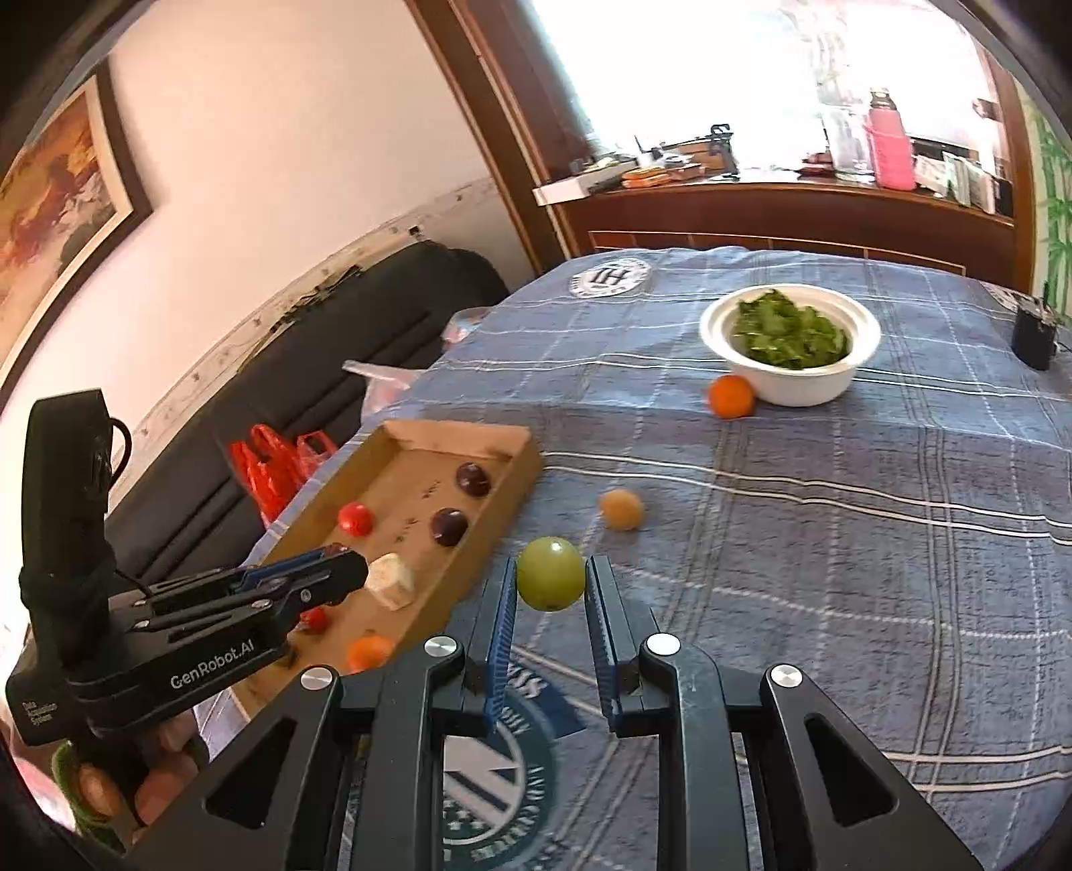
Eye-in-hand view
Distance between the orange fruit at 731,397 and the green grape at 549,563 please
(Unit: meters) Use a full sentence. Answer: The straight-line distance between the orange fruit at 731,397 and the green grape at 549,563 is 0.222 m.
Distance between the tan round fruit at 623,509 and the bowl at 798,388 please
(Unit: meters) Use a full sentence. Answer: The straight-line distance between the tan round fruit at 623,509 and the bowl at 798,388 is 0.152 m.
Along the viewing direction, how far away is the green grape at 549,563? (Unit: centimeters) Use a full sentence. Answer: The estimated depth of the green grape at 549,563 from the camera is 11.7 cm.
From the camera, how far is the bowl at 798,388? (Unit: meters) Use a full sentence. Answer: The camera is separated from the bowl at 798,388 by 0.249 m.
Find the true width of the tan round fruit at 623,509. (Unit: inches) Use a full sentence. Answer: To fit around the tan round fruit at 623,509, the fingers should spread 1.0 in.
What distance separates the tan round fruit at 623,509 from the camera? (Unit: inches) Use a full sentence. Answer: In this image, the depth of the tan round fruit at 623,509 is roughly 9.9 in.
